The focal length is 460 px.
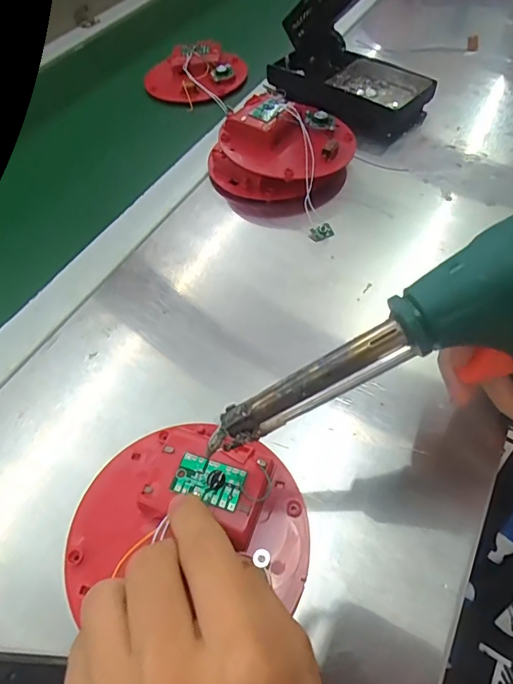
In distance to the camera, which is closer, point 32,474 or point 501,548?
point 32,474

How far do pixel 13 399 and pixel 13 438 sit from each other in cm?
3.0

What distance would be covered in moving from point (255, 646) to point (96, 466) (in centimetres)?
16.0

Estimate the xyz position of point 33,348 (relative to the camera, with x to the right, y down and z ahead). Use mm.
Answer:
(-159, 5, 325)

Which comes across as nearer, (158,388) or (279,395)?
(279,395)

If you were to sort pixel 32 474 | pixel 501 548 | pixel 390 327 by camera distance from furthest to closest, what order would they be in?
pixel 501 548
pixel 32 474
pixel 390 327

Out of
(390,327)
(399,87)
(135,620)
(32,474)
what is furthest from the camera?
(399,87)

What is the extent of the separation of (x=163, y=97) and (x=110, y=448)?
0.45m

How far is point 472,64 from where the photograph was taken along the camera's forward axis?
22.51 inches

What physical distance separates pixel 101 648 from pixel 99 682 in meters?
0.01

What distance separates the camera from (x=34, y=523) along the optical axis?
0.25 m

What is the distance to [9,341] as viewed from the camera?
0.33 m

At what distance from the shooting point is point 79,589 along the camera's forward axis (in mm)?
224

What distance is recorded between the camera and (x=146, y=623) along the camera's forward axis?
15.2cm

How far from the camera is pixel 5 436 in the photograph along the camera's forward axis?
28.5 centimetres

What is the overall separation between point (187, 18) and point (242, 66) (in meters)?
0.62

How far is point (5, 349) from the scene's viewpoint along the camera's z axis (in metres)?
0.32

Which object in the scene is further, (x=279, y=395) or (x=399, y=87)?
(x=399, y=87)

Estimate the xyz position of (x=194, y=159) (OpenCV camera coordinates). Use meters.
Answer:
(-0.059, -0.171, 0.428)

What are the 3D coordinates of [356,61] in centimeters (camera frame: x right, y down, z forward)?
(11.2, -31.5, 51.2)

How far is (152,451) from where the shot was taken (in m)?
0.26

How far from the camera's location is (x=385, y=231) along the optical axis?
0.42 metres

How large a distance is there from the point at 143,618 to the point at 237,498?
81 millimetres
